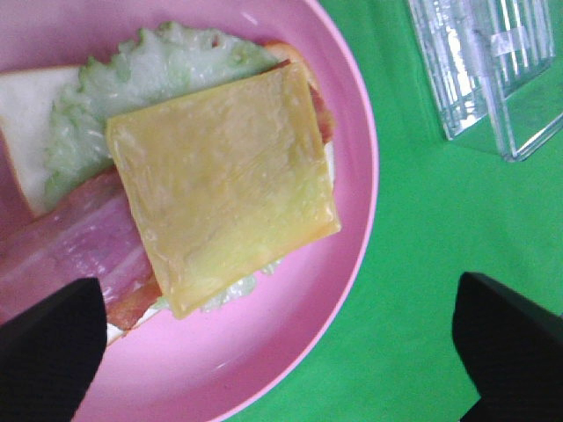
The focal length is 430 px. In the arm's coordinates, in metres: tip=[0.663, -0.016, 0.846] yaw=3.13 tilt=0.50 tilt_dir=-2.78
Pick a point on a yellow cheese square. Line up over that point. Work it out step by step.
Yellow cheese square: pixel (224, 185)
Going straight down, the gripper lands at: (194, 232)
Gap right in the image ≈ 0.014 m
Gap up in the image ≈ 0.020 m
Image right, in the arm's axes = (cos(yaw), sin(yaw)) = (cos(3.13), sin(3.13)) = (-1.000, 0.012)
Image up, in the arm's axes = (-sin(yaw), cos(yaw)) = (-0.012, -1.000)
Move = gap right × image right + gap up × image up = 0.014 × (-1.000, 0.012) + 0.020 × (-0.012, -1.000) = (-0.014, -0.020) m
Target = tip + move = (0.663, -0.016) + (-0.014, -0.020) = (0.649, -0.036) m
Distance to move = √((-0.014)² + (-0.020)²) = 0.024 m
Lined up before moving (within 0.02 m)? 0.024 ≥ 0.02, so no
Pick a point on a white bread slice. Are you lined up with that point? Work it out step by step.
White bread slice: pixel (22, 115)
Going straight down, the gripper lands at: (194, 232)
Gap right in the image ≈ -0.061 m
Gap up in the image ≈ 0.049 m
Image right, in the arm's axes = (cos(yaw), sin(yaw)) = (cos(3.13), sin(3.13)) = (-1.000, 0.012)
Image up, in the arm's axes = (-sin(yaw), cos(yaw)) = (-0.012, -1.000)
Move = gap right × image right + gap up × image up = -0.061 × (-1.000, 0.012) + 0.049 × (-0.012, -1.000) = (0.060, -0.050) m
Target = tip + move = (0.663, -0.016) + (0.060, -0.050) = (0.723, -0.066) m
Distance to move = √(0.060² + (-0.050)²) = 0.078 m
Lined up (within 0.02 m)? 0.078 ≥ 0.02, so no
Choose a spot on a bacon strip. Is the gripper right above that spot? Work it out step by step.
Bacon strip: pixel (80, 242)
Going straight down, the gripper lands at: (194, 232)
Gap right in the image ≈ -0.045 m
Gap up in the image ≈ -0.001 m
Image right, in the arm's axes = (cos(yaw), sin(yaw)) = (cos(3.13), sin(3.13)) = (-1.000, 0.012)
Image up, in the arm's axes = (-sin(yaw), cos(yaw)) = (-0.012, -1.000)
Move = gap right × image right + gap up × image up = -0.045 × (-1.000, 0.012) + (-0.001) × (-0.012, -1.000) = (0.045, 0.000) m
Target = tip + move = (0.663, -0.016) + (0.045, 0.000) = (0.708, -0.016) m
Distance to move = √(0.045² + 0.000²) = 0.045 m
Lined up (within 0.02 m)? 0.045 ≥ 0.02, so no
